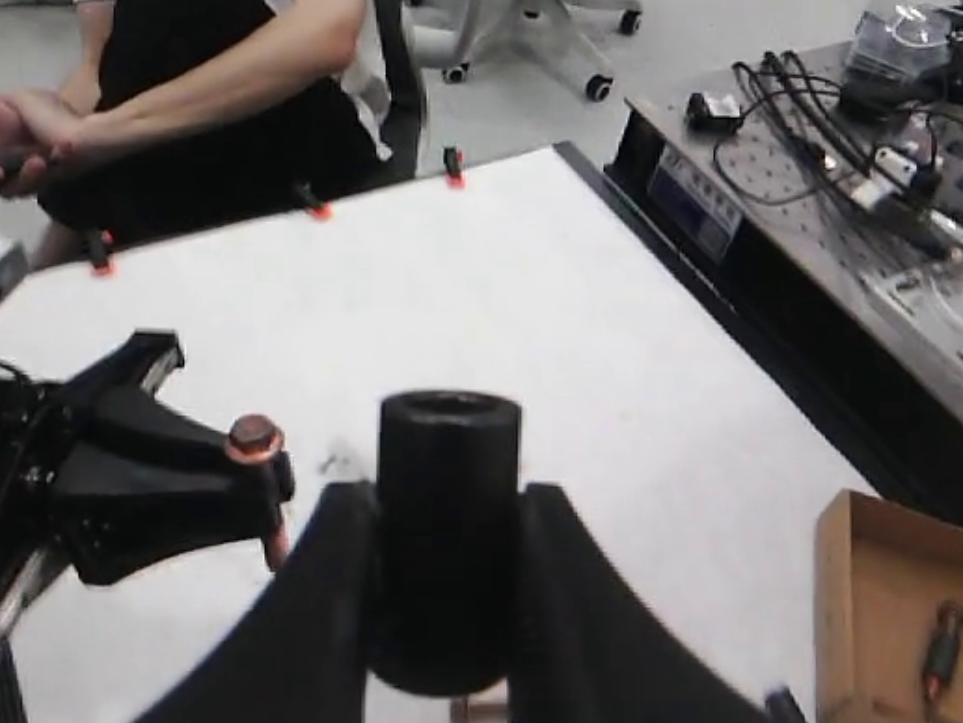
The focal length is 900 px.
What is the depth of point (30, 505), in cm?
31.3
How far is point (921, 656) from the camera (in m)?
0.608
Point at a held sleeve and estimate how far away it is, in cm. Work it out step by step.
Position in the image: (449, 457)
Edges: (443, 696), (449, 392)
Size in the image = sqrt((449 - 443)**2 + (696 - 392)**2) = 304 px
Physical size ~ 3.5 cm
Depth = focal length * physical size / size in the image = 900 * 3.5 / 304 = 10.4 cm
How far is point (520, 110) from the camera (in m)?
2.170
